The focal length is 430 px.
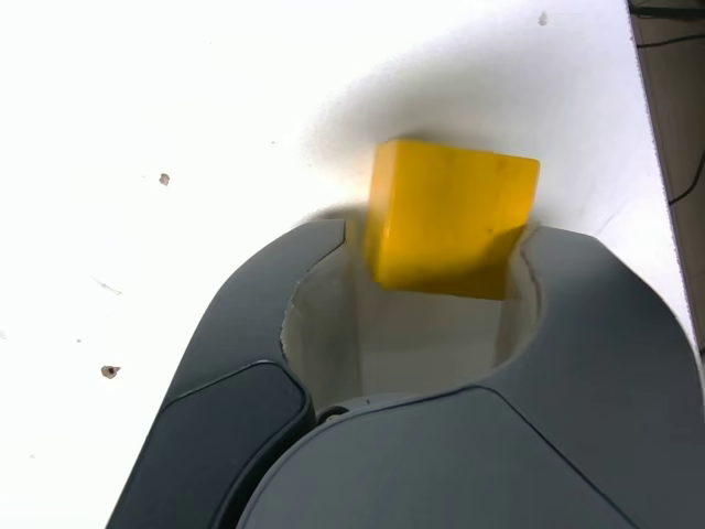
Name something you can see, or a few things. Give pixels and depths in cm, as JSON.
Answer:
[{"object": "bench", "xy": [165, 98], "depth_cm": 13.8}, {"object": "yellow cube", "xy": [452, 214], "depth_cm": 11.3}]

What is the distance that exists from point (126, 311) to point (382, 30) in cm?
13.1

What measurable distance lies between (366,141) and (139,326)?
4.14 inches

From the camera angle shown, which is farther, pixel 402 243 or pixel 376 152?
pixel 376 152

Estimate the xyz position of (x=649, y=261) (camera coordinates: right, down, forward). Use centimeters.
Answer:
(11.7, -0.1, 16.6)

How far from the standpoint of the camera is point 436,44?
0.141m

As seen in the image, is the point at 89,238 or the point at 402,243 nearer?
the point at 402,243

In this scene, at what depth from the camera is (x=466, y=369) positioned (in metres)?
0.173

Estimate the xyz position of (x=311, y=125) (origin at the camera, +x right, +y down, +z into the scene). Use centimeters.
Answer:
(-1.3, -4.7, 14.4)

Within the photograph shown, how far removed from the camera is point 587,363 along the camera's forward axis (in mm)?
66

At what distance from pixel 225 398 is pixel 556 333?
56mm

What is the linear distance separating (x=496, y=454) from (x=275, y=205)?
0.113m

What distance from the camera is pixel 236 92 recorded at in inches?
5.48

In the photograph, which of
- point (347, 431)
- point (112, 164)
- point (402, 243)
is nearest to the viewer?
point (347, 431)

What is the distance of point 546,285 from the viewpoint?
8.3 cm

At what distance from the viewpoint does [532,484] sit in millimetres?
52

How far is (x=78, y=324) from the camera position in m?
0.154

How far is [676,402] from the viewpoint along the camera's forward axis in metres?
0.060
